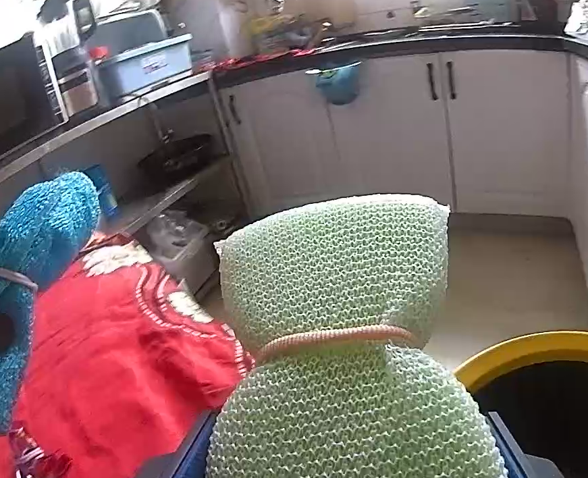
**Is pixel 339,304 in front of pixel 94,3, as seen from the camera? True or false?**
True

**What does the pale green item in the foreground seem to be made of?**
It seems to be made of a knitted or woven mesh fabric.

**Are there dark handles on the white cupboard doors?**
Yes, dark vertical handles.

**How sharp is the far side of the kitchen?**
Slightly soft and blurry

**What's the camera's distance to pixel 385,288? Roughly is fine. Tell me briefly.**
Pixel 385,288 lies at roughly 106 mm from the camera.

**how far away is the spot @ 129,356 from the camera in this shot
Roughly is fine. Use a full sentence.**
Along the camera's viewing axis, the spot @ 129,356 is 370 mm out.

